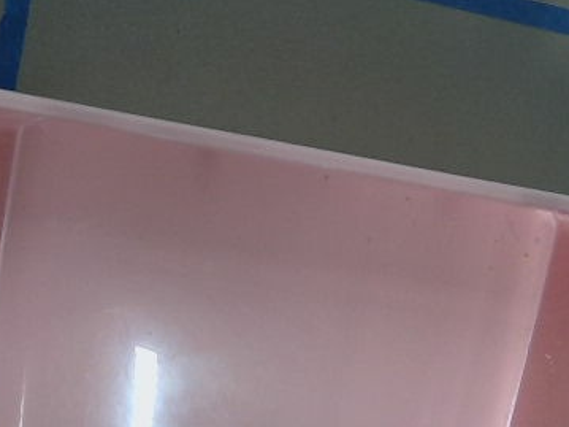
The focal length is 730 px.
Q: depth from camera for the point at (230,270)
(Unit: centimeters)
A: approximately 28.8 centimeters
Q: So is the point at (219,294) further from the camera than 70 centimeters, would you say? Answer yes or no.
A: no
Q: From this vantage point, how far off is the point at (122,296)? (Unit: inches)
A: approximately 11.2 inches
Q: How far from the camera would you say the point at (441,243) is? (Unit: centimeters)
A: approximately 29.7 centimeters
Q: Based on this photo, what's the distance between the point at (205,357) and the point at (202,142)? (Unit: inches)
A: approximately 5.2 inches
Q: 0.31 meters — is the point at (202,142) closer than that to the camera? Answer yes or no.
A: yes
